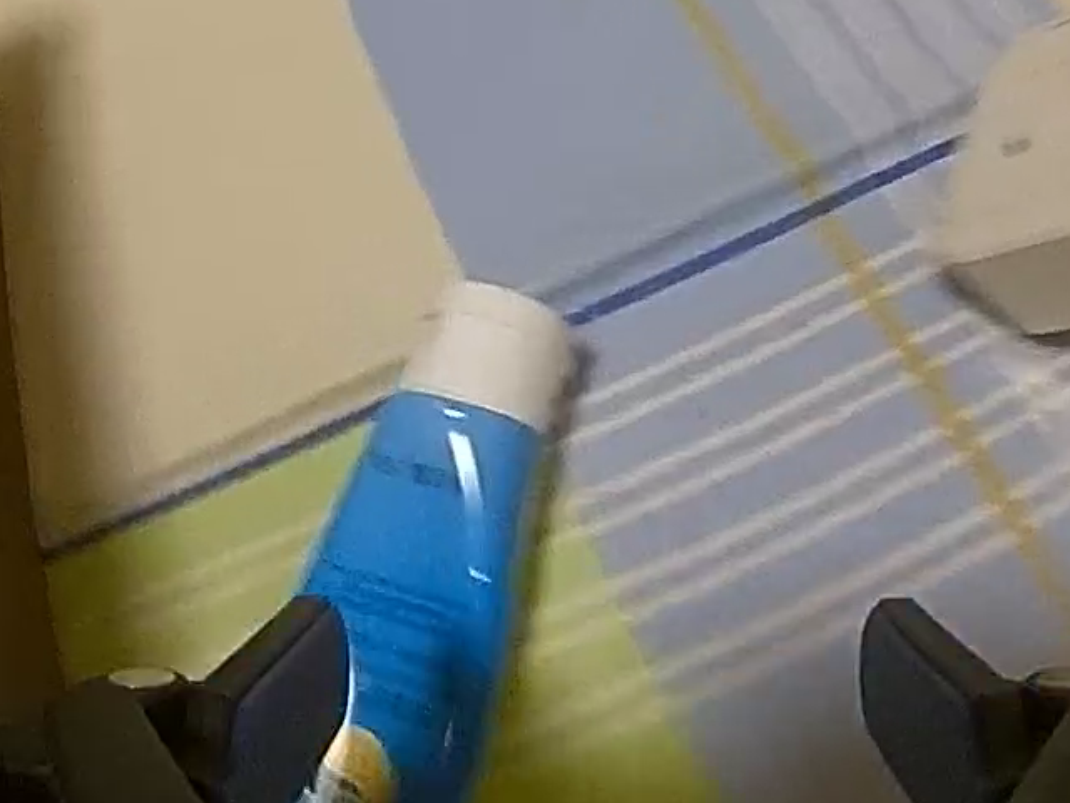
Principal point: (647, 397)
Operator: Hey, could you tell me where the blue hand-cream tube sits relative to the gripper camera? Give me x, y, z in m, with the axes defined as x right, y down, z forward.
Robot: (-0.032, 0.041, 0.207)
